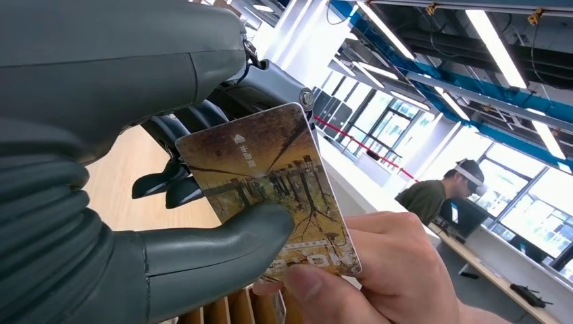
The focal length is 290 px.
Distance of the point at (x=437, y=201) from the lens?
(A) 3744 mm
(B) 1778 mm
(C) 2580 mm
B
